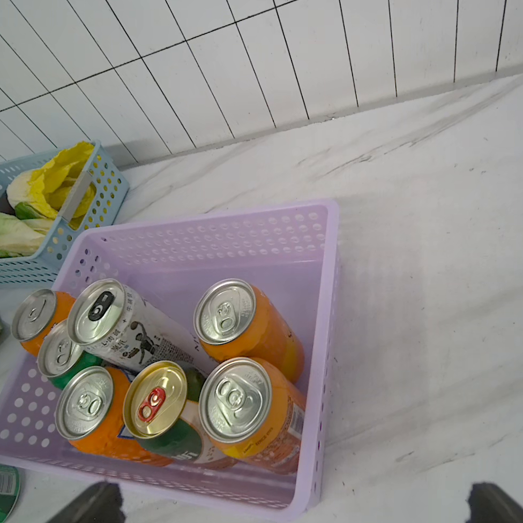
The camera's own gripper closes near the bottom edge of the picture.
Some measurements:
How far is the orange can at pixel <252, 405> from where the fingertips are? Approximately 14.8 centimeters.
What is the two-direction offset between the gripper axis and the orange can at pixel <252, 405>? 2.9 centimeters to the left, 7.9 centimeters down.
